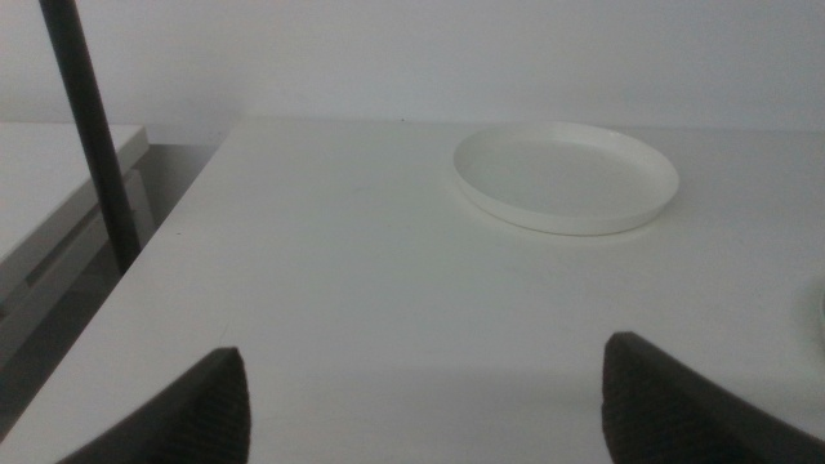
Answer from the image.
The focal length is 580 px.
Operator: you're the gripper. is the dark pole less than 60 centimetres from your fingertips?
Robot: Yep
